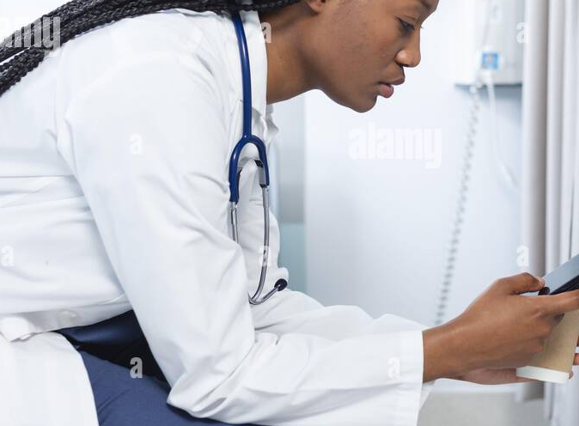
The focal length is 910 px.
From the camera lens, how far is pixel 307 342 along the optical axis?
0.96 m

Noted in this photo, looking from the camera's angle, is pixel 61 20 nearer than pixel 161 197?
No

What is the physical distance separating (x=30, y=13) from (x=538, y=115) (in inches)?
45.9

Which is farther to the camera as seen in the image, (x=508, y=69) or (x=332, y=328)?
(x=508, y=69)

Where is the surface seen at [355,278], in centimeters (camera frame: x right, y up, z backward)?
(16, -16, -216)

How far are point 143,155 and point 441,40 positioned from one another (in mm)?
1356

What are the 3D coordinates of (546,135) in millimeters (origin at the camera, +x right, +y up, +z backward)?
(566, 171, -1947)

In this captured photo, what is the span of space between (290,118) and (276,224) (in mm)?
899

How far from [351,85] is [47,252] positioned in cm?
40

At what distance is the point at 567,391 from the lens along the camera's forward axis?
1617mm

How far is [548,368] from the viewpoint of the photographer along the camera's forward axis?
102cm

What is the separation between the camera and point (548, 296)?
964 millimetres

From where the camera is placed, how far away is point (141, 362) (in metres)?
1.09

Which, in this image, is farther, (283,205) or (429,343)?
(283,205)

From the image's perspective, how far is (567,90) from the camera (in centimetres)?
168

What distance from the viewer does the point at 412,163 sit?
2.11 m

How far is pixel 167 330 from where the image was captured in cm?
88

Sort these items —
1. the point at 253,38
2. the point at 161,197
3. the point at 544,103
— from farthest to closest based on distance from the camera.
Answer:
the point at 544,103, the point at 253,38, the point at 161,197

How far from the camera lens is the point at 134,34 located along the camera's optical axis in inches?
36.8

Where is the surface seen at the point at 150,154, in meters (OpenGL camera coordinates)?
(-0.13, 0.05, -0.86)

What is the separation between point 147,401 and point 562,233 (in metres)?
1.02

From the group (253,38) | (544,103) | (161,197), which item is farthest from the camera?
(544,103)

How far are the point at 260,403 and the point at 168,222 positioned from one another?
20 cm
